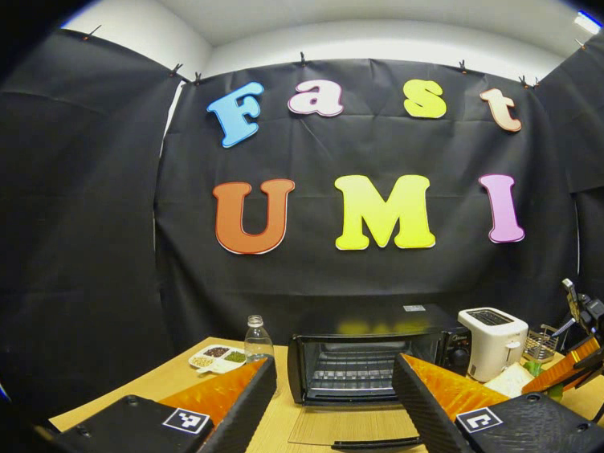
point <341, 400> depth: 36.4 cm.
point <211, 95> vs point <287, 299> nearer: Point <287, 299>.
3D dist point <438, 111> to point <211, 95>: 100.6 cm.
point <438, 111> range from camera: 84.0 cm.
